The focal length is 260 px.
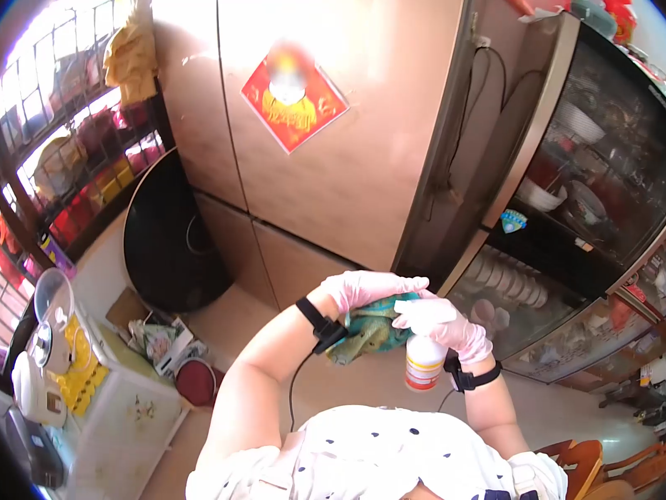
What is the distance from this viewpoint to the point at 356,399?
1.31 meters

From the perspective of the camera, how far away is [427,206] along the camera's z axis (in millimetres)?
1137

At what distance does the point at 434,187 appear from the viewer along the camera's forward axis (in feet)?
3.49

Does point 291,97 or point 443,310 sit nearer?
point 443,310

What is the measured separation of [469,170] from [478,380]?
2.851 feet

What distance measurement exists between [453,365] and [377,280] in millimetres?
226

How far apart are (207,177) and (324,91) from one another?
61.8 centimetres

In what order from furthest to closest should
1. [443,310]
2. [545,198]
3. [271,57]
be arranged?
[545,198] → [271,57] → [443,310]

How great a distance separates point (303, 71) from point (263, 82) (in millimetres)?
112

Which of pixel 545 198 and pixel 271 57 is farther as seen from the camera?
pixel 545 198

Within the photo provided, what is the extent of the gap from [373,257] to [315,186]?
23.9cm

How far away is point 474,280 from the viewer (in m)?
0.89

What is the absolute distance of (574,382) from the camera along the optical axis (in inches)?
40.07

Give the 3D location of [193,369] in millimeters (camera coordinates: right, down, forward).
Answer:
(-680, 565, 1009)

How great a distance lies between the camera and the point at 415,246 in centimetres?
140.6

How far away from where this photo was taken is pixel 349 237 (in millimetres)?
666

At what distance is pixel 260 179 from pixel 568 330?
4.588 ft

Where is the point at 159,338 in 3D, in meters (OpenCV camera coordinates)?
(-0.780, 0.387, 0.903)

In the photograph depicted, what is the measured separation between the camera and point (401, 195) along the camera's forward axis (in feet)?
1.74

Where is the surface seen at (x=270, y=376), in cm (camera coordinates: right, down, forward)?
(-9.5, 18.6, 34.2)

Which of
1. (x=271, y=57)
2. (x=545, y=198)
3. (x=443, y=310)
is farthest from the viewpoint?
(x=545, y=198)

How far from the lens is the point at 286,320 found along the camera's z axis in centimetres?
36.3

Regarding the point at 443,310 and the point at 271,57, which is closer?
the point at 443,310
